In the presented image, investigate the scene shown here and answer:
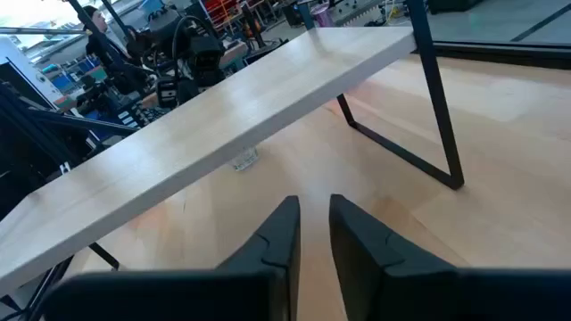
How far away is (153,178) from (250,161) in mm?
274

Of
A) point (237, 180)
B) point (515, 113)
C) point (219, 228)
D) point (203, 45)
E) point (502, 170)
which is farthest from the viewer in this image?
point (203, 45)

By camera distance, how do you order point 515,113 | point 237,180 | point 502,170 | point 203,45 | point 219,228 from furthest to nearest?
point 203,45 → point 237,180 → point 219,228 → point 515,113 → point 502,170

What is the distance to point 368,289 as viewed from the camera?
0.216 feet

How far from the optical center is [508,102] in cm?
30.1

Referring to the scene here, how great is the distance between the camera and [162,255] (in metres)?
0.363

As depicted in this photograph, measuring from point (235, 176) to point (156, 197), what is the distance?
260 mm

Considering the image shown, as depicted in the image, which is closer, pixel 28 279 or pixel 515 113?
pixel 28 279

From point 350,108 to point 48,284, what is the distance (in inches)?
21.24

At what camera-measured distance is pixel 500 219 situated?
0.683 ft

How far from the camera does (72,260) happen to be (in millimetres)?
477

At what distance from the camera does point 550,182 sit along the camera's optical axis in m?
0.214

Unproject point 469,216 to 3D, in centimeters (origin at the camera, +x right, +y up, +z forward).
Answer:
(14.3, -4.5, 22.2)

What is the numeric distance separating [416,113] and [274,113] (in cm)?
25.0

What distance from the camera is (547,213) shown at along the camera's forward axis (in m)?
0.197

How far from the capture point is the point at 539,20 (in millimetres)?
1831

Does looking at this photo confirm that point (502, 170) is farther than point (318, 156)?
No

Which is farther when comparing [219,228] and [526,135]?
[219,228]

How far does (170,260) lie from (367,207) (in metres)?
0.239

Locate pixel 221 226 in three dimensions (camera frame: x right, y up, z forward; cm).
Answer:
(-7.8, -8.4, 35.7)

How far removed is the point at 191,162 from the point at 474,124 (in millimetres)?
286

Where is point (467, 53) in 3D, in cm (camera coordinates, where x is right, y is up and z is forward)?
(27.4, 15.8, 42.8)

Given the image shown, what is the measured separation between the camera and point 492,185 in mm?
234
